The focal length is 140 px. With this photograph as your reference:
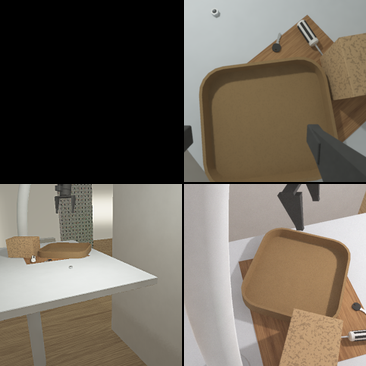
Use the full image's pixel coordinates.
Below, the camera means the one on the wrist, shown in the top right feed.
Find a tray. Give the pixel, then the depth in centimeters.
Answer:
(263, 120), 30.5 centimeters

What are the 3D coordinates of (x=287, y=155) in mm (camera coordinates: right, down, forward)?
(25, 133, 297)

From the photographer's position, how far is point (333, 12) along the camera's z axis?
1.139ft

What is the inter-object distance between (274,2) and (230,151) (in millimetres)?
360

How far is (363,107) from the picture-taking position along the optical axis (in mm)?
317

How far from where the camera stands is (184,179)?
665 mm

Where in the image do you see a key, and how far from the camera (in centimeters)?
(276,44), 32.8 centimeters

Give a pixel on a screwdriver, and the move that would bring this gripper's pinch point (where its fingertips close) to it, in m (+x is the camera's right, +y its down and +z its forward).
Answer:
(308, 34), offset (0.091, -0.153, 0.214)

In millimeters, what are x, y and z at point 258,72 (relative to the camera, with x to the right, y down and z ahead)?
(-37, -41, 319)

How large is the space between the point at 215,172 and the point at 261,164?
0.302 ft

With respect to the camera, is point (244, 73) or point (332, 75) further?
point (244, 73)

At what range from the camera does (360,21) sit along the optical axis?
346 millimetres

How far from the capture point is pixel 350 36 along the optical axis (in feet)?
0.777

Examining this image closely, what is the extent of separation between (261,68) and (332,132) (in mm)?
198

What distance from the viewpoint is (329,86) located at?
305 mm

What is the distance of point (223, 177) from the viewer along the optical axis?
284 mm

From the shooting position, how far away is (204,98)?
29.1 cm

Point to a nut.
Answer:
(213, 11)

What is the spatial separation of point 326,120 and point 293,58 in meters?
0.147
